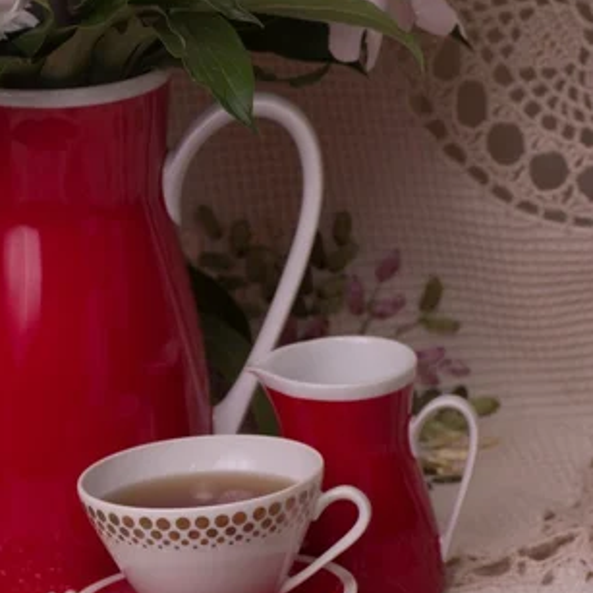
[INFO] the white teacup camera range: 1.16 metres.
[INFO] the red teapot range from camera: 1.25 metres.
